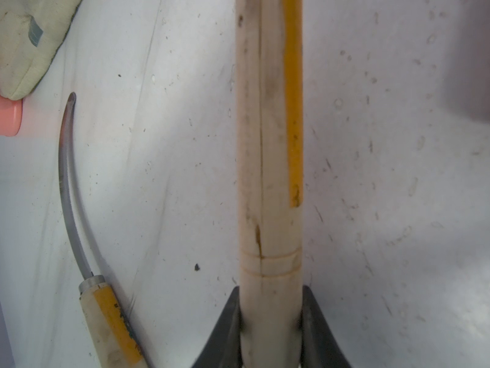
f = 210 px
Q1. How far in front of the end effector tip, along its axis, is the grey blade at <65, 141> in cm? Number only.
A1. 13.1

Q2. Shift the hand to face the grey blade at <65, 141>: how much over and up or down in cm?
A2. 20.0 left and 3.1 up

